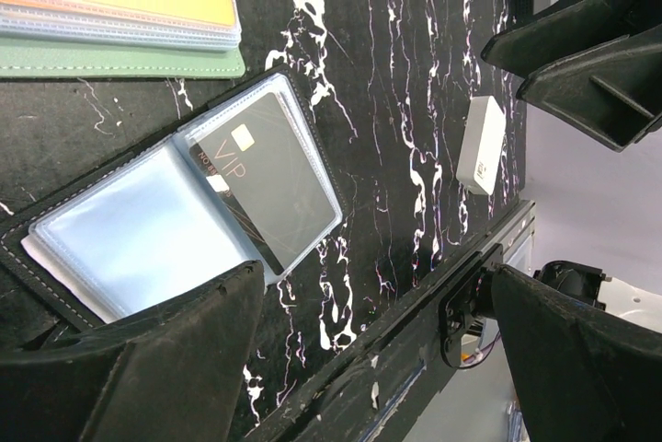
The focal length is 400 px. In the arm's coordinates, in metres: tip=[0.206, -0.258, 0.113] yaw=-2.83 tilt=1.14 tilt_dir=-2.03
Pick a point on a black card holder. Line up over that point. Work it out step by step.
Black card holder: at (33, 276)
Where the gripper would land: (227, 243)
Gap right in the picture: about -0.075 m
Gap up in the picture: about 0.000 m
Picture right, in the arm's axes = (cos(yaw), sin(yaw)) = (cos(-2.83), sin(-2.83)) = (-0.952, -0.307)
Picture up, in the arm's axes = (-sin(yaw), cos(yaw)) = (0.307, -0.952)
Move = gap right * picture right + gap up * picture up = -0.075 * (-0.952, -0.307) + 0.000 * (0.307, -0.952) = (0.071, 0.023) m
New position = tip + move = (0.206, -0.258) + (0.071, 0.023) = (0.277, -0.235) m
Distance to move = sqrt(0.071^2 + 0.023^2) = 0.075 m
Lined up already (within 0.02 m)? 0.075 >= 0.02, so no
